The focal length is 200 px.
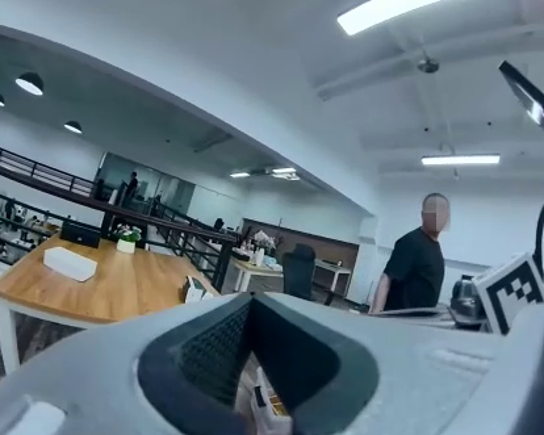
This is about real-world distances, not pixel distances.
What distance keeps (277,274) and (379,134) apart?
3.241 metres

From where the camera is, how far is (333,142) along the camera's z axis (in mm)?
3189

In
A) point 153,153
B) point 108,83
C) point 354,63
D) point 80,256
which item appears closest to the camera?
point 80,256

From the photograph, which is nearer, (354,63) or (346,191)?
(354,63)

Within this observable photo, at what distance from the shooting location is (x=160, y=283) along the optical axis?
96.0 centimetres

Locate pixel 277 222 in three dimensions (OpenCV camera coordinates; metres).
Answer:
(0.189, 0.170, 6.319)

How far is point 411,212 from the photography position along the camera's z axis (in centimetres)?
401.8

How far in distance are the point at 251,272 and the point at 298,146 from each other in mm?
1773

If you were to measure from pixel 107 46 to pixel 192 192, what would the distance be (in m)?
5.432

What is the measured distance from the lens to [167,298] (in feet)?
2.695

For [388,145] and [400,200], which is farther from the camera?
[400,200]

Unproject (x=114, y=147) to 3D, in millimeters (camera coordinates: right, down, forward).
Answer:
(-4657, -2000, 4649)

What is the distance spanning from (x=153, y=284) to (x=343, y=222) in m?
5.000

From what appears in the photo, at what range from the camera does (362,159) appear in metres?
3.890

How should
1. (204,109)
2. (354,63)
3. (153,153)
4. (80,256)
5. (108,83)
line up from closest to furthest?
(80,256), (204,109), (354,63), (108,83), (153,153)

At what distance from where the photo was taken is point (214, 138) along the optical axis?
5.474m

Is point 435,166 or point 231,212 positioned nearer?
point 435,166

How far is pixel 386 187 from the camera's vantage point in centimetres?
448.4

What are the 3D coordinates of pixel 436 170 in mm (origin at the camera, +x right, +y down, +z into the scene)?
(3602, -936, 3617)

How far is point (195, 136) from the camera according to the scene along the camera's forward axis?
18.348 ft

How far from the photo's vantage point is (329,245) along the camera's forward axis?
5.403 m

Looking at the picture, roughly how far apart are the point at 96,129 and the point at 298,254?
655.5 cm

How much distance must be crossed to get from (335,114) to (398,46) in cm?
154.5
